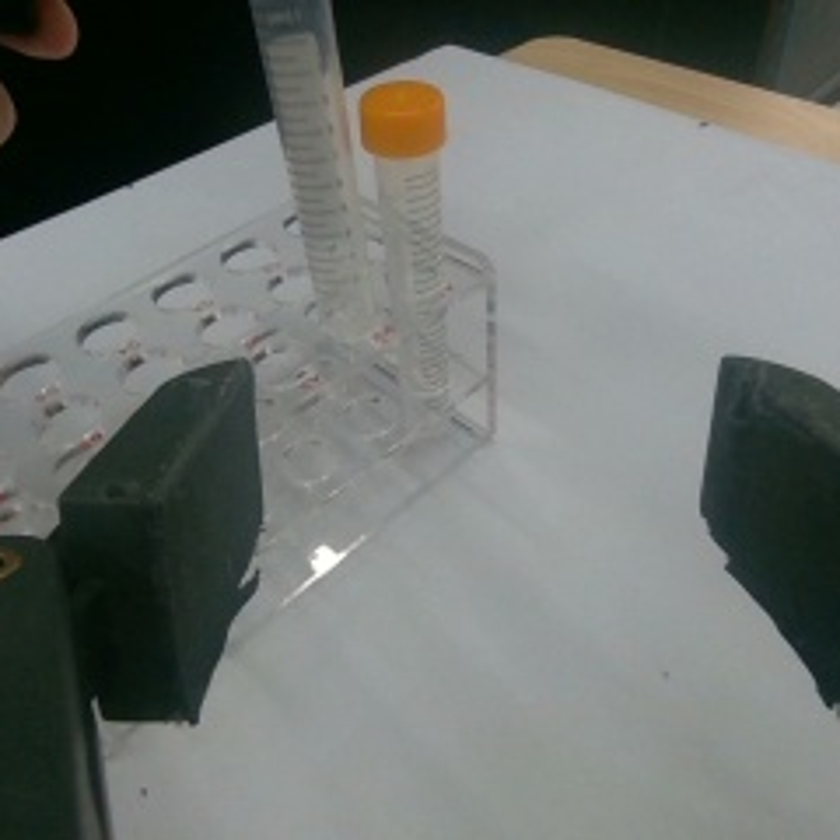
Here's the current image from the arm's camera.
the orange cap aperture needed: 2.0 centimeters
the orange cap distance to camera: 17.8 centimeters
